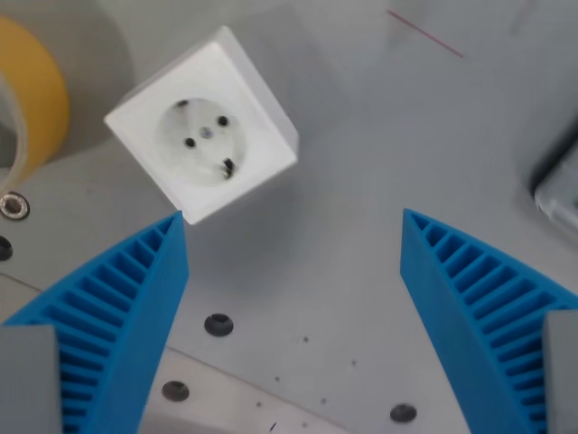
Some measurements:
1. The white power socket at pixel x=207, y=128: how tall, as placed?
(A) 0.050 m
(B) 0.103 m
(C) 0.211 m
(A) 0.050 m
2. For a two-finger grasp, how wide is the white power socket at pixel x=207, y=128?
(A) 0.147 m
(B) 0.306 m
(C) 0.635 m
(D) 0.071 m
(D) 0.071 m
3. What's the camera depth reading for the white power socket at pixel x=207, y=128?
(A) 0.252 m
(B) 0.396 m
(A) 0.252 m
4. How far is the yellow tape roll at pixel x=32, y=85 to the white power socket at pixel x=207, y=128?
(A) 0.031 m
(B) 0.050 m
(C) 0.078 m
(C) 0.078 m
